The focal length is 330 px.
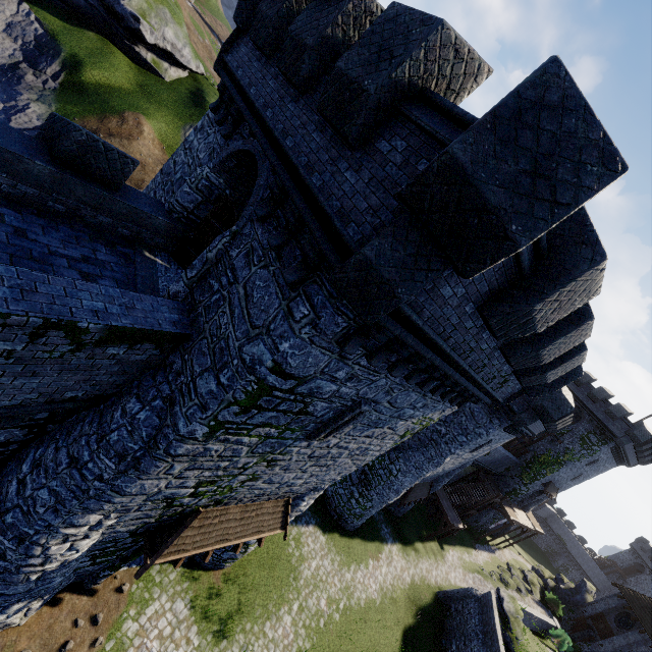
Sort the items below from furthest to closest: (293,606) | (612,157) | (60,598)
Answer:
(293,606), (60,598), (612,157)

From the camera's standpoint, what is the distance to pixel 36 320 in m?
4.56

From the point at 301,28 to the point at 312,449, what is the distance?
10.0 metres

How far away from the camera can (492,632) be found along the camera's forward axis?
2153 centimetres

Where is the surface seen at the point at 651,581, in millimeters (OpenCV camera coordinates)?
(59969, 47018, 60062)

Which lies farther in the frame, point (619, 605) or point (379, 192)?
point (619, 605)

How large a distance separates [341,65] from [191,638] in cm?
1861

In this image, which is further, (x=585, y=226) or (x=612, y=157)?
(x=585, y=226)

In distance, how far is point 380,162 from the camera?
468 centimetres

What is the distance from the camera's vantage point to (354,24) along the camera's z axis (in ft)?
19.5

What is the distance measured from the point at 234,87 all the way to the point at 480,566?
4649 cm

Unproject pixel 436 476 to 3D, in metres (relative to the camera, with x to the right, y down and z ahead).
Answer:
(9.48, 12.88, 27.95)

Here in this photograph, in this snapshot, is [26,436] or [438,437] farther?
[438,437]

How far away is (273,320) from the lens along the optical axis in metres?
5.60

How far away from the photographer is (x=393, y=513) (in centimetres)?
2978

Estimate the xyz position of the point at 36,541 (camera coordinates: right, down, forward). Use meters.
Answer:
(-6.36, 4.72, 7.15)

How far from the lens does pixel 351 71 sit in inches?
194

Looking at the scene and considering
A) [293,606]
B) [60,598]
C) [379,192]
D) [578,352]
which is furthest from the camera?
[293,606]

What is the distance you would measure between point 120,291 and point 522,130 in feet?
21.6

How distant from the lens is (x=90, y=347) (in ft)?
18.3

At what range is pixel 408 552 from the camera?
27.7 m

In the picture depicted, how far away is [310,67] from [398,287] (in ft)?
16.3

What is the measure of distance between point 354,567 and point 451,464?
10229mm
